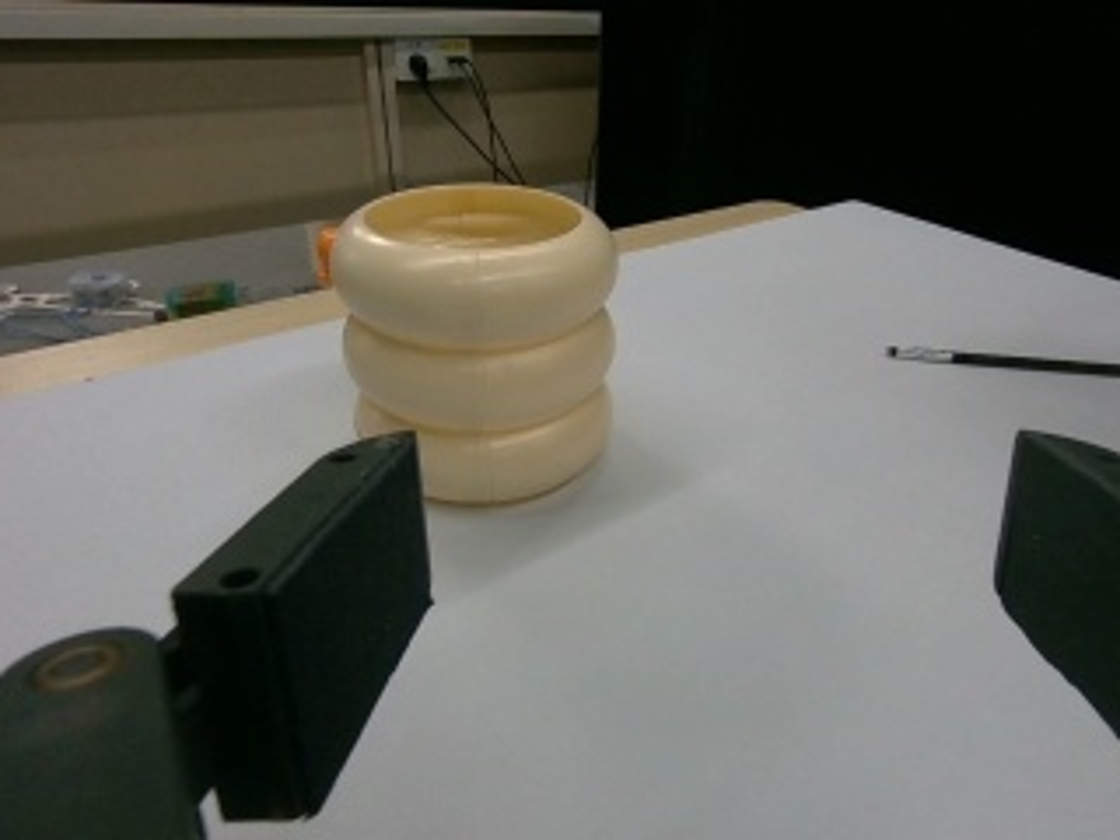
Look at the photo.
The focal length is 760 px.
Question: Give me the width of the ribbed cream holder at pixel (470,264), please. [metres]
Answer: ~0.097 metres.

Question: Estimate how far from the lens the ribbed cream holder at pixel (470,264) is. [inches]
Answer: ~9.5 inches.

